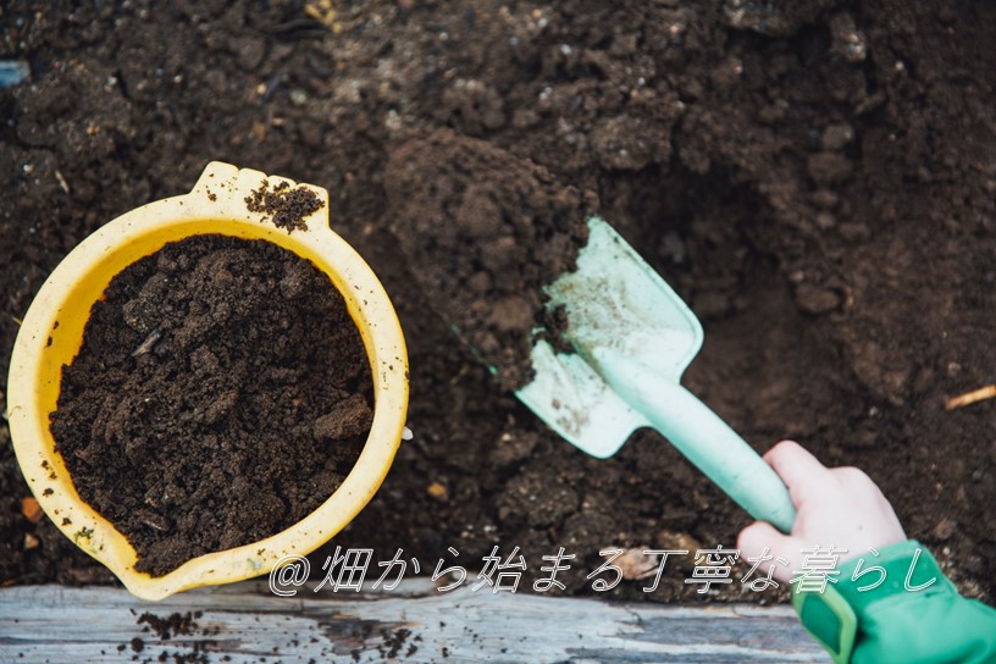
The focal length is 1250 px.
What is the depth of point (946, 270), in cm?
60.1
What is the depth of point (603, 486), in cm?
60.1
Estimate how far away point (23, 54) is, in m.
0.608
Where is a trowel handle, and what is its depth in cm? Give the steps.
Pixel: (703, 440)
Edge pixels: (601, 359), (793, 520)
Span in pixels = sqrt((793 - 601)^2 + (520 - 359)^2) = 251 px
Actual span ≈ 11.1 cm
Distance from the camera = focal length * actual span / span in pixels = 1250 * 11.1 / 251 = 55.3 cm
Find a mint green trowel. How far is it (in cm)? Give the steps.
Pixel: (638, 374)
Edge pixels: (560, 276), (783, 530)
Span in pixels = sqrt((783 - 560)^2 + (530 - 276)^2) = 338 px
Actual span ≈ 15.8 cm
Distance from the camera = focal length * actual span / span in pixels = 1250 * 15.8 / 338 = 58.4 cm
